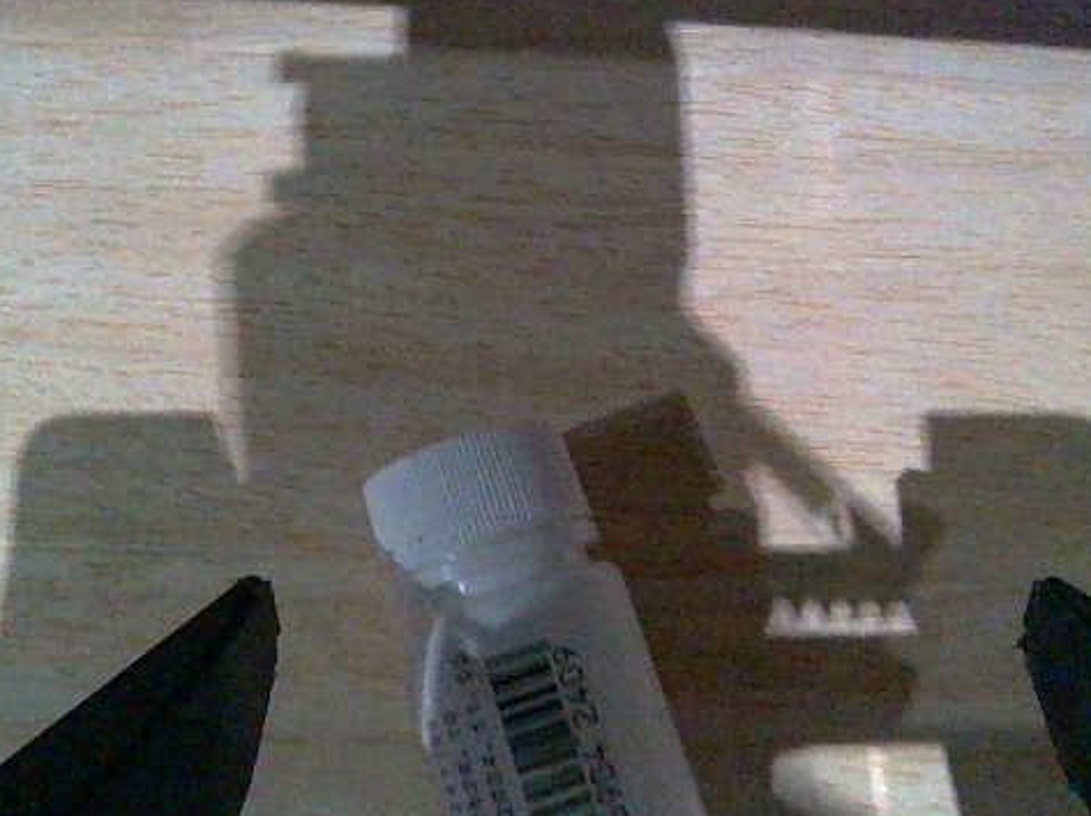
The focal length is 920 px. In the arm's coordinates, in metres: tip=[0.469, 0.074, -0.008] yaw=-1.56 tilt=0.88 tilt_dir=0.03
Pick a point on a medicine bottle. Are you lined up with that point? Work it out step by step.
Medicine bottle: pixel (536, 720)
Spot straight below the gripper: (640, 617)
Gap right in the image ~ -0.011 m
Gap up in the image ~ -0.011 m
Image right, in the arm's axes = (cos(yaw), sin(yaw)) = (cos(-1.56), sin(-1.56)) = (0.011, -1.000)
Image up, in the arm's axes = (-sin(yaw), cos(yaw)) = (1.000, 0.011)
Move = gap right * image right + gap up * image up = -0.011 * (0.011, -1.000) + (-0.011) * (1.000, 0.011) = (-0.011, 0.011) m
Target = tip + move = (0.469, 0.074) + (-0.011, 0.011) = (0.458, 0.085) m
Distance to move = sqrt((-0.011)**2 + 0.011**2) = 0.016 m
Lined up (within 0.02 m)? 0.016 < 0.02, so yes
